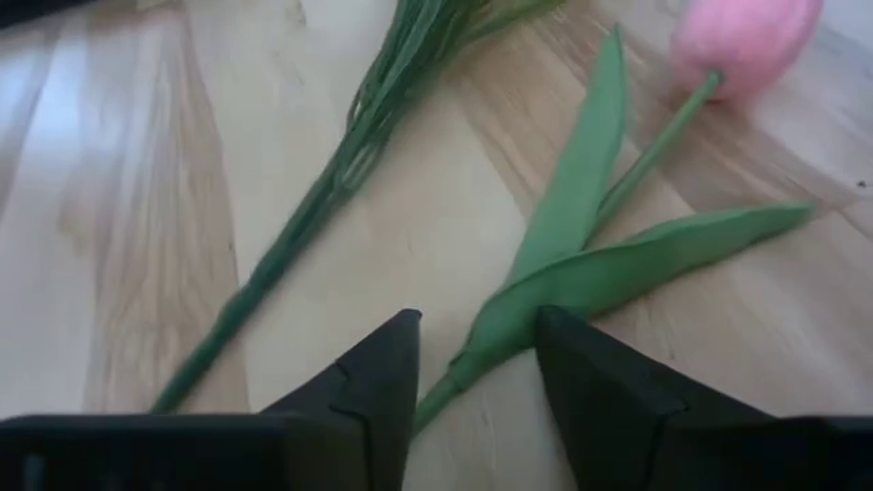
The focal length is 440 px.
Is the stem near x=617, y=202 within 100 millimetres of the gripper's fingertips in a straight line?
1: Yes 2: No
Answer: 1
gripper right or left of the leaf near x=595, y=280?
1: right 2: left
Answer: 2
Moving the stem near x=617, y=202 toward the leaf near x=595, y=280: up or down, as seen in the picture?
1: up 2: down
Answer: 2
